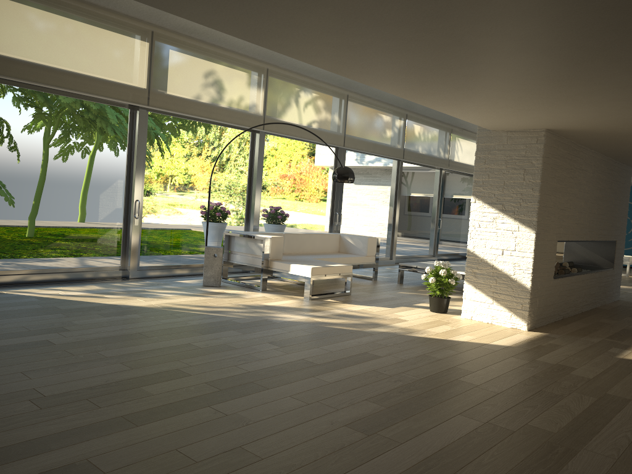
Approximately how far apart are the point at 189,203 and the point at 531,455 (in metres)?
5.61

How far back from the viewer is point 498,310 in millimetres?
5489

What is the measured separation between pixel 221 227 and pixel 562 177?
4.40m

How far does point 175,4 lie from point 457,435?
246 cm

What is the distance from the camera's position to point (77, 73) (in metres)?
5.84

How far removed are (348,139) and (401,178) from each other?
187cm

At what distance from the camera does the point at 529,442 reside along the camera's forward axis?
8.66 feet

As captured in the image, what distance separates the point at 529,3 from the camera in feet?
7.35

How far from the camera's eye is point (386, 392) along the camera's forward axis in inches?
127

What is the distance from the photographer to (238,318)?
494 centimetres

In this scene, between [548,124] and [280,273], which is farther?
[280,273]

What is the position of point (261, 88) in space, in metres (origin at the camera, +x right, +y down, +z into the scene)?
(-0.78, -2.02, 7.81)

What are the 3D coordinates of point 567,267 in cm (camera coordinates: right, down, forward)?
(335, 50, 730)

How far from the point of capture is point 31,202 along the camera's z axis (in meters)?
5.83

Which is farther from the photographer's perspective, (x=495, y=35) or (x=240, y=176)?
(x=240, y=176)

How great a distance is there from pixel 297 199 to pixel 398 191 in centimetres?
286

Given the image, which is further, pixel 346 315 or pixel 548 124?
pixel 346 315

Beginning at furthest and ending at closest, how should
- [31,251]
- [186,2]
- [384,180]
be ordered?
[384,180], [31,251], [186,2]

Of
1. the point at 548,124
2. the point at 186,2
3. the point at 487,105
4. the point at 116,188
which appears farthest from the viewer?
the point at 116,188

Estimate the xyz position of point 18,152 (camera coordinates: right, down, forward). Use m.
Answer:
(-3.10, -0.80, 5.69)

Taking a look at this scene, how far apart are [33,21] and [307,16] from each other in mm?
4138

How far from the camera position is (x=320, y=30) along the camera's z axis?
278 centimetres

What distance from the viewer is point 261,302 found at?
5773mm
